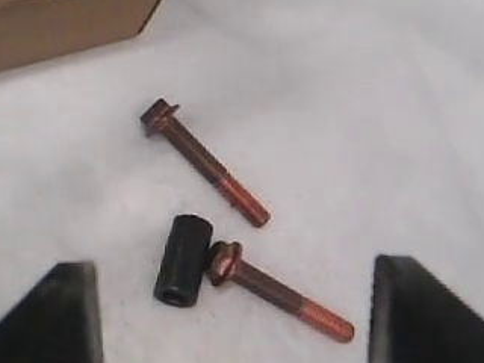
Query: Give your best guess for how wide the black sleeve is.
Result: 0.017m
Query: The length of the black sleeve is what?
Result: 0.036m
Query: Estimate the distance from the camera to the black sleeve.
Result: 0.294m
